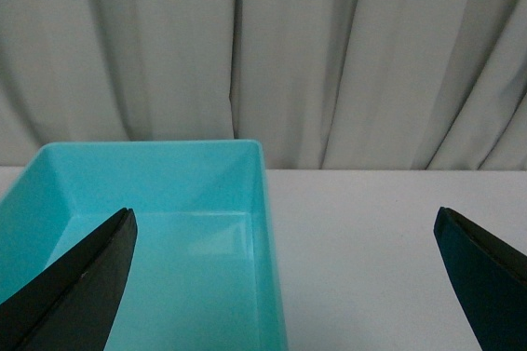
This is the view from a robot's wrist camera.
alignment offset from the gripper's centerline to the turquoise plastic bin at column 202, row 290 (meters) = left 0.05, then down 0.25
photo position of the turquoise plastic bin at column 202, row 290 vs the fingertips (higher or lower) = lower
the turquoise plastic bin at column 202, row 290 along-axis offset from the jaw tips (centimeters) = 16
